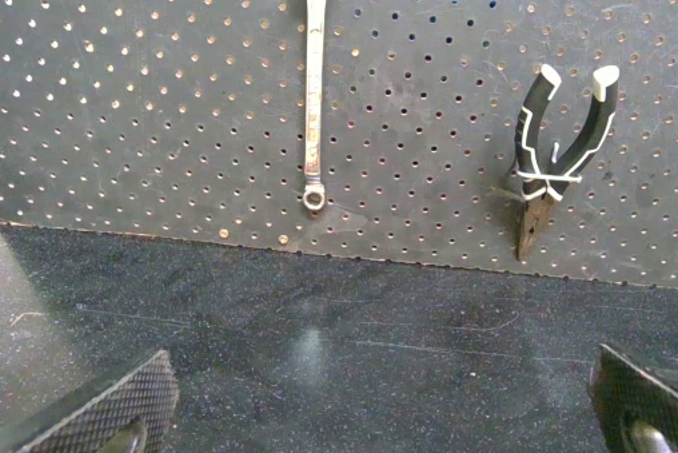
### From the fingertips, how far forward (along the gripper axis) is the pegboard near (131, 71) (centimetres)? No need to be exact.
Approximately 25 centimetres.

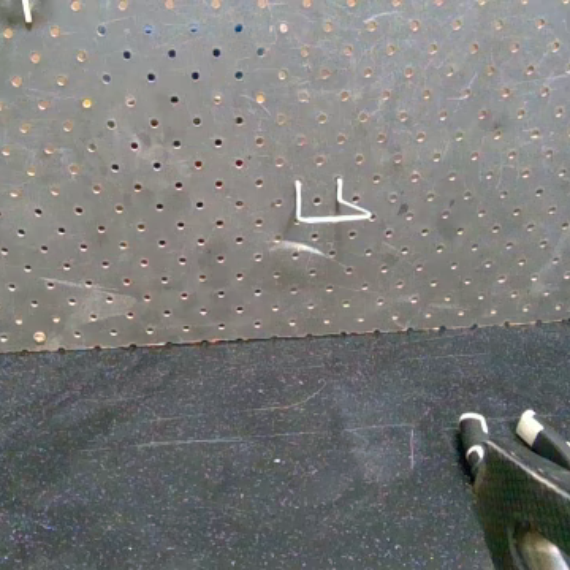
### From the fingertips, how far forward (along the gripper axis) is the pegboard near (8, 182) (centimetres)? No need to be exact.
Approximately 23 centimetres.

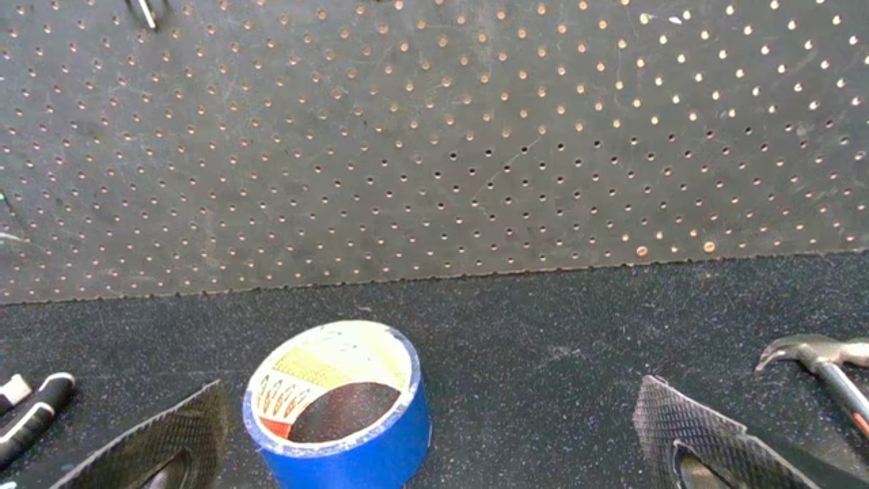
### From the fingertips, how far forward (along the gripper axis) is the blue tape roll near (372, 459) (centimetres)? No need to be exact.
Approximately 6 centimetres.

